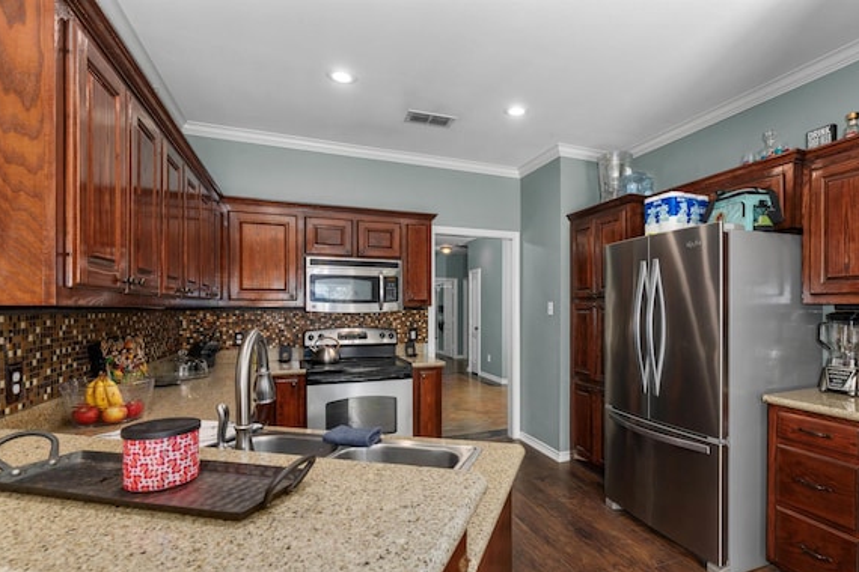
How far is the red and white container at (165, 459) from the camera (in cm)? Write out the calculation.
Opposite edges: (121, 455), (199, 455)
Actual size: about 12.0 cm
Apparent size = 199 - 121 = 78 px
Focal length: about 470 px
Distance = focal length * actual size / apparent size = 470 * 12.0 / 78 = 72.3 cm
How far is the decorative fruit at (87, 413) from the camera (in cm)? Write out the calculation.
Opposite edges: (71, 415), (100, 415)
Actual size: about 11.1 cm
Apparent size = 100 - 71 = 29 px
Distance = focal length * actual size / apparent size = 470 * 11.1 / 29 = 179.9 cm
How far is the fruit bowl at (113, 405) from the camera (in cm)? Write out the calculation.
Opposite edges: (61, 402), (152, 396)
Actual size: about 35.5 cm
Apparent size = sqrt((152 - 61)^2 + (402 - 396)^2) = 91 px
Distance = focal length * actual size / apparent size = 470 * 35.5 / 91 = 183.4 cm
